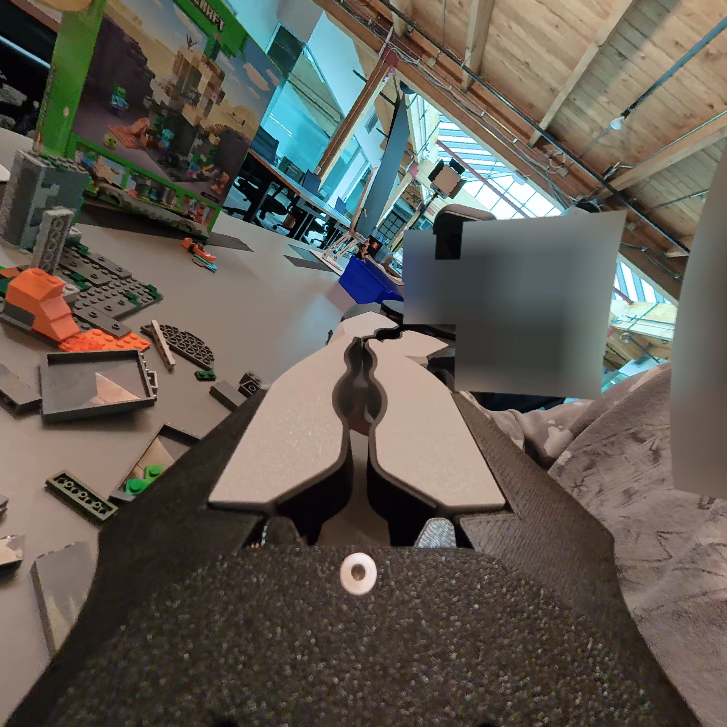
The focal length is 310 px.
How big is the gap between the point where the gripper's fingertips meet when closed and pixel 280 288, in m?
0.48

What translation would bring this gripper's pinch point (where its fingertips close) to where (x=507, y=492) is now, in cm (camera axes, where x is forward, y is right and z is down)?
(-7.7, 3.2, 3.7)

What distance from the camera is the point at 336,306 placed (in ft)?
2.52

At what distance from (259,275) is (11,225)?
348mm

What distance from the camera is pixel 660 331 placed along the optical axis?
16.298 ft

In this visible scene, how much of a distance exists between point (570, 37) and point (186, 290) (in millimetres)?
4660

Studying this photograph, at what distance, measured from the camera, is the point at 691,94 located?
8.740 feet

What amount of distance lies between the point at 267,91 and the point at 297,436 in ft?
1.83

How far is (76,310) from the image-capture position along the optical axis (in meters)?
0.22

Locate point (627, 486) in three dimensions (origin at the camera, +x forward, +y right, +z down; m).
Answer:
(0.240, 0.208, 0.097)

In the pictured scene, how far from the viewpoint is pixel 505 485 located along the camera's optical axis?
68mm

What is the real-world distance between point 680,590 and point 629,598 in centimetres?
2.9

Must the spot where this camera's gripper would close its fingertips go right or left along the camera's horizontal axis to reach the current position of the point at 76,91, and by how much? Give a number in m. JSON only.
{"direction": "left", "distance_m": 0.301}

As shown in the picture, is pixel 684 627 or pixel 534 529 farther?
pixel 684 627

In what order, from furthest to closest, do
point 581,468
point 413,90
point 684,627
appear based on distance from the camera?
1. point 413,90
2. point 581,468
3. point 684,627

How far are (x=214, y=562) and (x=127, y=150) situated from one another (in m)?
0.51

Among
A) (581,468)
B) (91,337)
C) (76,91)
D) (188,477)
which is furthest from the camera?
(76,91)

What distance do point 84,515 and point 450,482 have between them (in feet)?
0.57

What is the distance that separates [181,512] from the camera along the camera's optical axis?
2.40 inches

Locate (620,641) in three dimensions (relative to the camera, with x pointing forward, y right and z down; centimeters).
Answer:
(4.6, 3.9, 4.2)

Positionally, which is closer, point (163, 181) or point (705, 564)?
point (705, 564)

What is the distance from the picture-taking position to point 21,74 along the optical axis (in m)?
1.57

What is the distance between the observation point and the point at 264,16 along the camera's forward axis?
460.2 centimetres

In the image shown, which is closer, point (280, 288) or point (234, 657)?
point (234, 657)

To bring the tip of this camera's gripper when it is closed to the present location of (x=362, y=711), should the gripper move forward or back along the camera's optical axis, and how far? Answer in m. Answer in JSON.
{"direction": "back", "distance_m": 0.107}

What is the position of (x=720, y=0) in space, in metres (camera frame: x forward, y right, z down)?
(2.076, 2.429, -2.470)

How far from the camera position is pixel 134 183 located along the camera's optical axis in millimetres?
398
